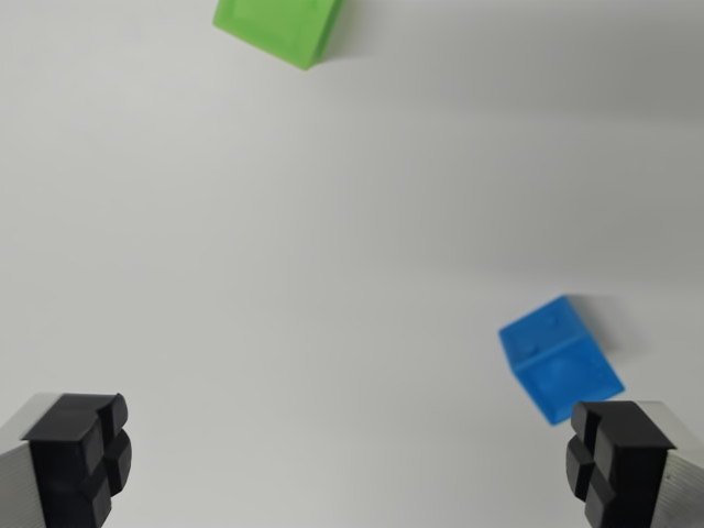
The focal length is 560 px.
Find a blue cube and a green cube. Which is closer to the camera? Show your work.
Blue cube: at (559, 358), depth ~ 36.3 cm
Green cube: at (281, 28), depth ~ 29.1 cm
Depths: 29.1 < 36.3
Closer to the camera: green cube
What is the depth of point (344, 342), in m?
0.421
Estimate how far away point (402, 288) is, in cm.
40.2
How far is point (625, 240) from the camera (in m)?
0.382
